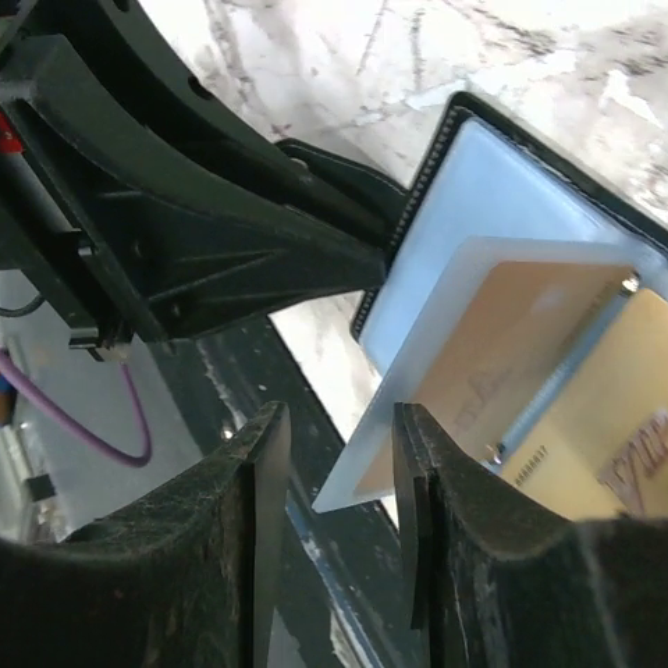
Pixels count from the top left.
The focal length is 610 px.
| gap fingertips the card holder near <498, 188> (inches) | 3 |
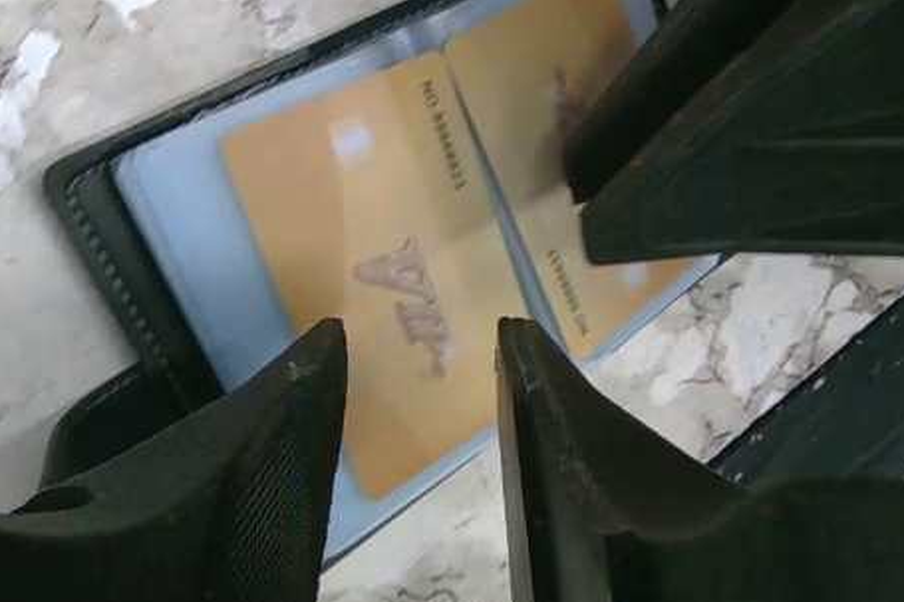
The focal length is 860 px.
| gap fingertips the tan credit card near <358, 173> (inches) | 2 |
